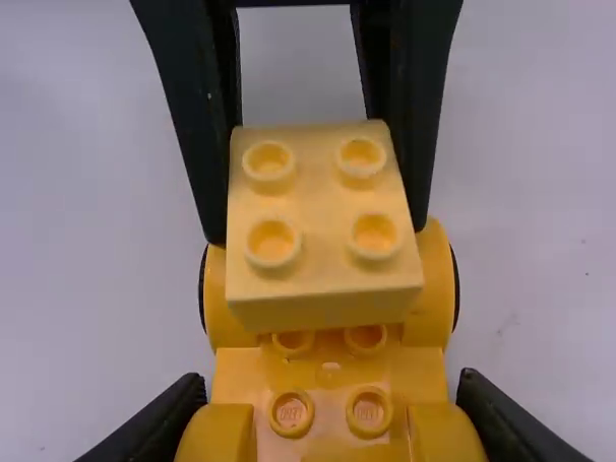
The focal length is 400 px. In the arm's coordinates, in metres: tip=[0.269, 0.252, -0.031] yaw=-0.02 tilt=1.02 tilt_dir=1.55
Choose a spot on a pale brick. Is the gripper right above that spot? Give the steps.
Pale brick: at (323, 219)
Going straight down, the gripper lands at: (329, 394)
Error right in the image ~ -0.001 m
Error up in the image ~ 0.021 m
Image right, in the arm's axes = (cos(yaw), sin(yaw)) = (cos(-0.02), sin(-0.02)) = (1.000, -0.020)
Image up, in the arm's axes = (-sin(yaw), cos(yaw)) = (0.020, 1.000)
Move = error right * image right + error up * image up = -0.001 * (1.000, -0.020) + 0.021 * (0.020, 1.000) = (-0.001, 0.021) m
Target = tip + move = (0.269, 0.252) + (-0.001, 0.021) = (0.268, 0.273) m
Length of the move = sqrt((-0.001)**2 + 0.021**2) = 0.021 m
Lined up (within 0.02 m)? 0.021 >= 0.02, so no
